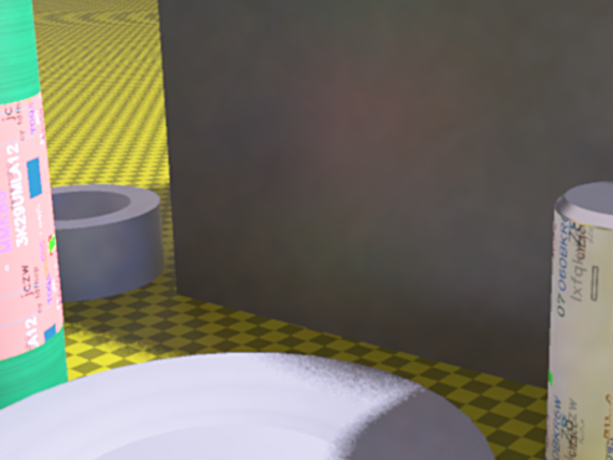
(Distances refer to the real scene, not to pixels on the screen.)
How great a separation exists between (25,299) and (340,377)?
152 mm

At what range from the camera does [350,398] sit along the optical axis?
0.492m

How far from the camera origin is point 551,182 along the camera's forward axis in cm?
48.9

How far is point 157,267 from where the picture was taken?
70.7cm

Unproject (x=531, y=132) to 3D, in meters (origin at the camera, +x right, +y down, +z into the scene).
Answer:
(0.108, -0.047, 0.489)

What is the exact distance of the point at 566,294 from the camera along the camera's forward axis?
407mm

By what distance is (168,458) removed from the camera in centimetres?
46.3

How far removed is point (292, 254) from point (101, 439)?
172 millimetres

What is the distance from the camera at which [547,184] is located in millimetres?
491

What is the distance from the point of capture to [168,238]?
795 mm

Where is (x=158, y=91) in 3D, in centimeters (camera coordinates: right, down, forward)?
(-20.9, -19.7, 148.0)

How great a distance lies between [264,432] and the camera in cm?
48.2

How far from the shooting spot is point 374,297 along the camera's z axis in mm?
574

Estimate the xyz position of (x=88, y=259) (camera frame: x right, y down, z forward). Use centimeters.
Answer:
(-13.6, 1.8, 66.4)
